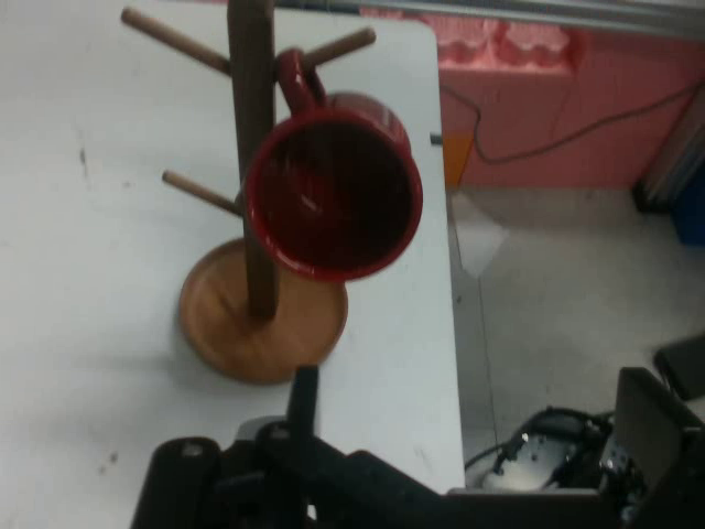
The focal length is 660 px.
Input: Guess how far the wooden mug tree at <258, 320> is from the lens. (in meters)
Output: 0.587 meters.
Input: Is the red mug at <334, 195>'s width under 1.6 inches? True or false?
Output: False.
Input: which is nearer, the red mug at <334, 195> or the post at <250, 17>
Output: The post.
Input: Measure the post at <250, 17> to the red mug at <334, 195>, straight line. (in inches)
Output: 6.0 inches.
